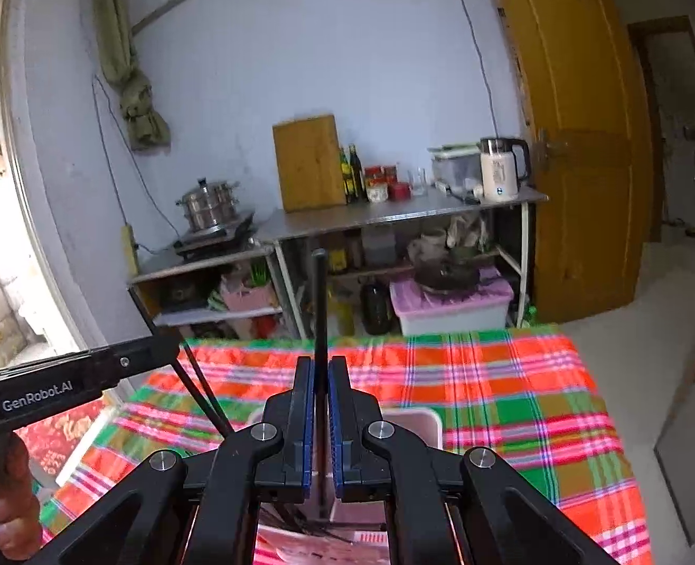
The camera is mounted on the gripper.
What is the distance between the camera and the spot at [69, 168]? 35.9 in.
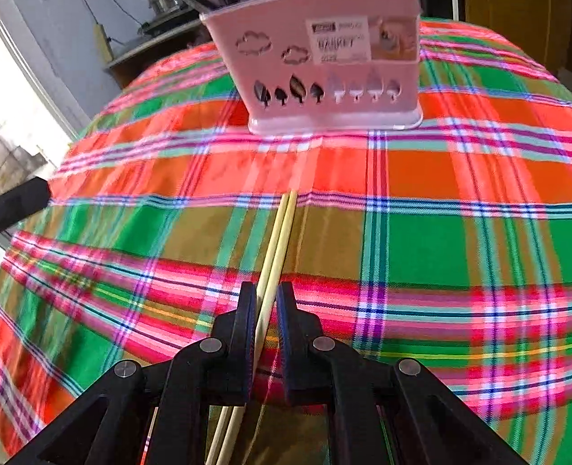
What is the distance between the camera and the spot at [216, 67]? 12.6 in.
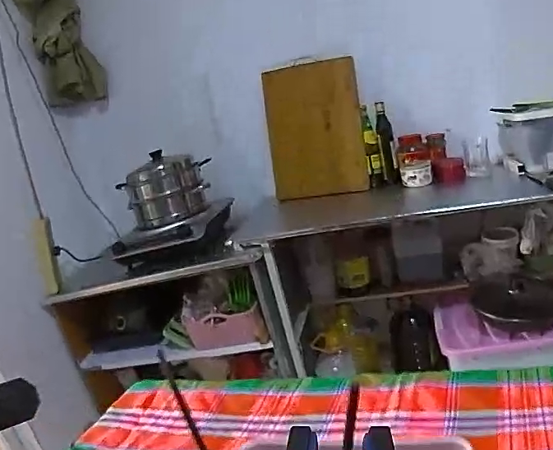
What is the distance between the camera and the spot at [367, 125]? 63.7 in.
